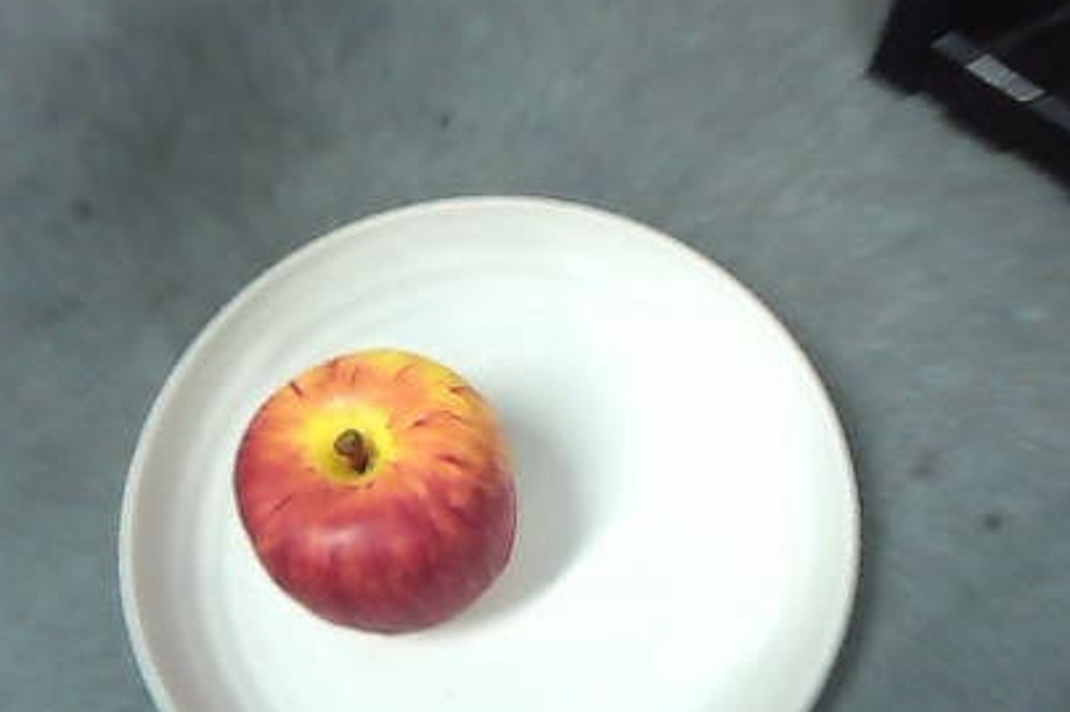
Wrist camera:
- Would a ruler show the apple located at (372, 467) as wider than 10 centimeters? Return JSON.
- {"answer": false}
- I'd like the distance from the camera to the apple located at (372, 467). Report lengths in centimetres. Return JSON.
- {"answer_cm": 28.3}
